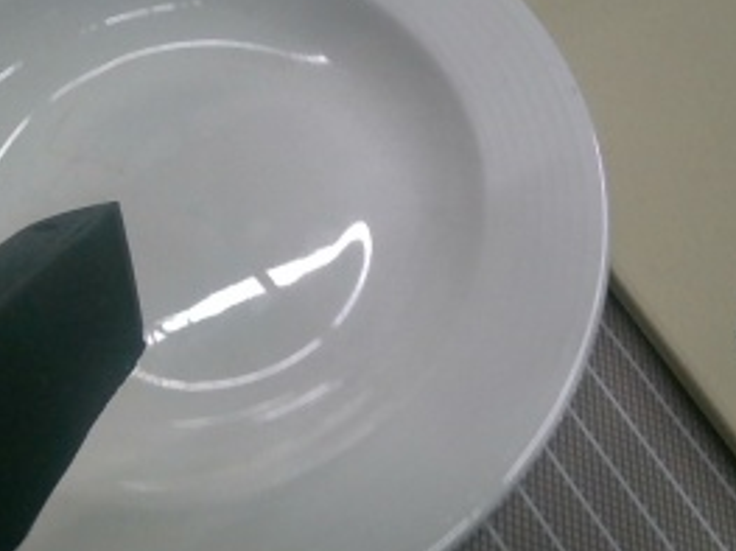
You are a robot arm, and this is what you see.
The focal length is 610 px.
(1) Under 9 cm from the camera, the white plate at 233,155? Answer yes or no.
Solution: No
(2) Under 30 cm from the camera, the surface at 594,521? Answer yes or no.
Solution: Yes
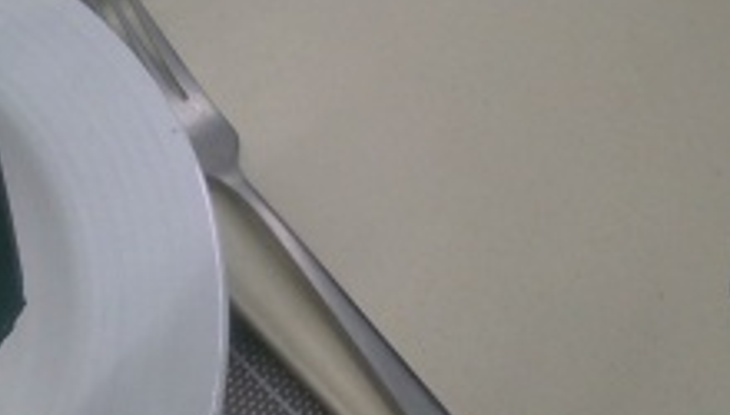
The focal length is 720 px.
(3) Under 50 cm from the camera, the surface at 648,141? Answer yes or no.
Solution: Yes
(4) Under 10 cm from the camera, the surface at 615,101? Answer yes or no.
Solution: No
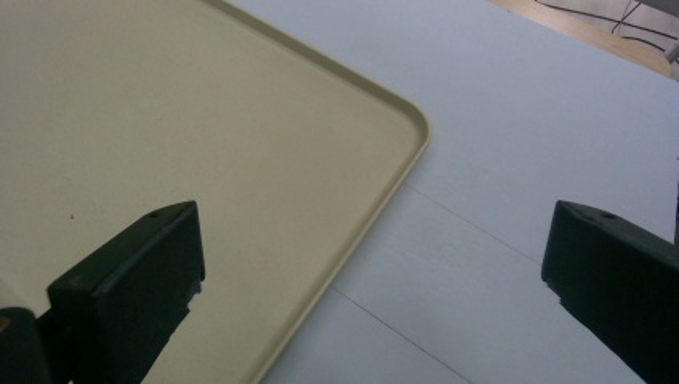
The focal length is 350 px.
(5) Under 60 cm from the camera, the tray at 162,120? Answer yes or no.
Solution: Yes
(6) Under 8.1 cm from the camera, the surface at 524,349? Answer yes or no.
Solution: No
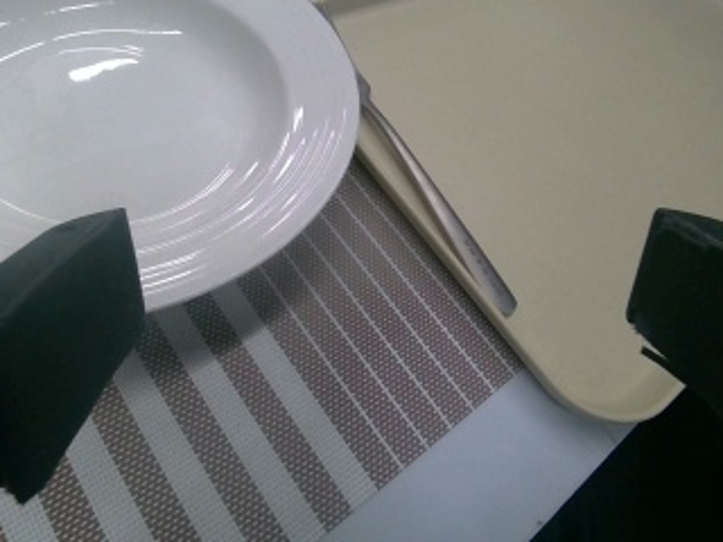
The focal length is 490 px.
(7) Under 12 cm from the camera, the plate at 100,125? Answer yes or no.
Solution: No
(8) Under 9 cm from the camera, the surface at 398,405? Answer yes or no.
Solution: No
